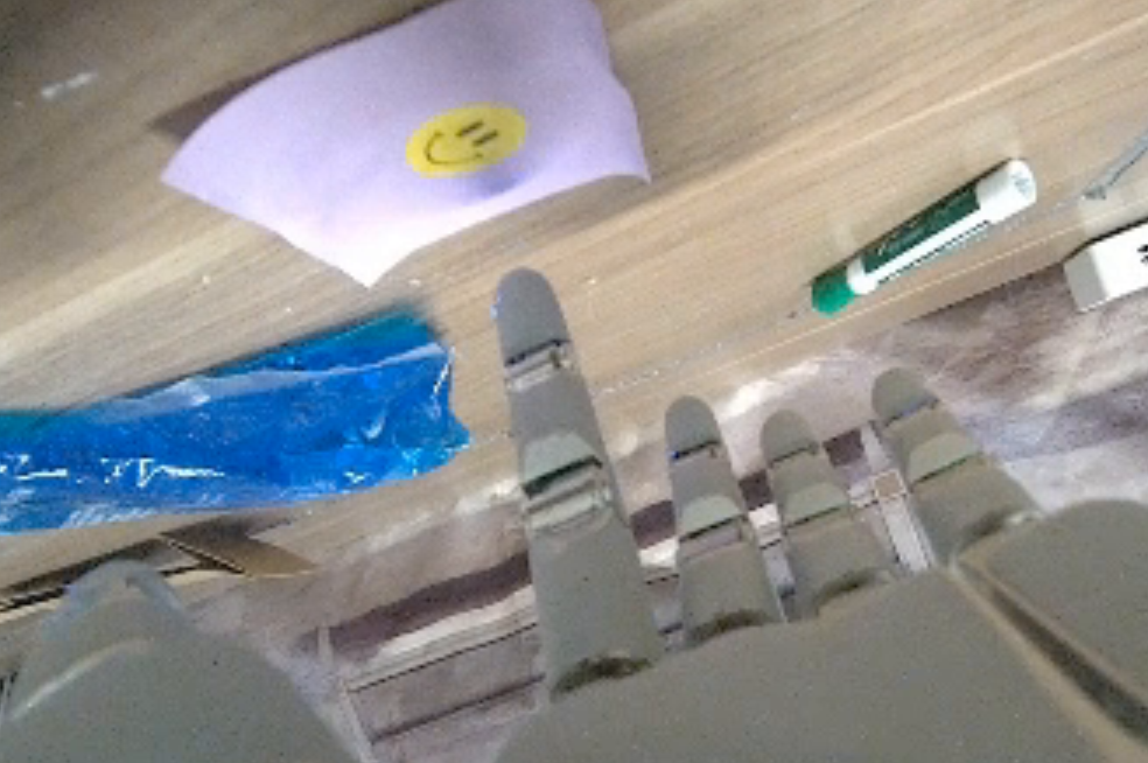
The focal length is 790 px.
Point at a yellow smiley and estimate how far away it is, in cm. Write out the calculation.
Position in the image: (481, 131)
Edge pixels: (407, 159), (524, 121)
Apparent span = sqrt((524 - 407)^2 + (159 - 121)^2) = 123 px
True span: about 2.4 cm
Depth = focal length * true span / apparent span = 790 * 2.4 / 123 = 15.4 cm
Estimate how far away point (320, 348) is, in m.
0.235
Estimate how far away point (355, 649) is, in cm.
79.9
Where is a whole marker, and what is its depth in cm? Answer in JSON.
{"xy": [992, 201], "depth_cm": 31.6}
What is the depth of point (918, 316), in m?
0.699
